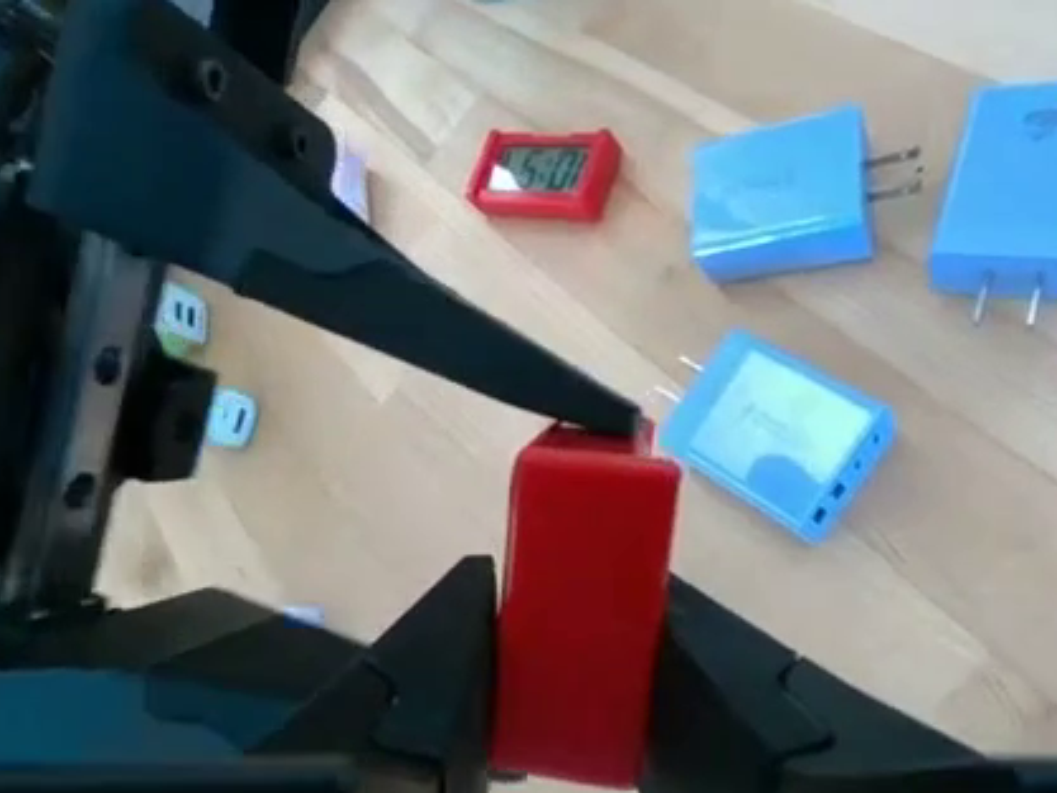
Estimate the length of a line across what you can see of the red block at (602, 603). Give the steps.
True size ≈ 1.7 cm
Edge pixels: (505, 593), (666, 610)
Size in pixels = √((666 − 505)² + (610 − 593)²) = 162 px
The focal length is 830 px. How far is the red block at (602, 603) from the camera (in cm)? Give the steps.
Distance from the camera = focal length × true size ÷ size in pixels = 830 × 1.7 ÷ 162 = 8.7 cm
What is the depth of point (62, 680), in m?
0.10
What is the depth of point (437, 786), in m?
0.06
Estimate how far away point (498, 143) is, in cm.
36.6
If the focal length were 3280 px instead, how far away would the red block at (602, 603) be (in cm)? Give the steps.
Distance from the camera = focal length × true size ÷ size in pixels = 3280 × 1.7 ÷ 162 = 34.4 cm
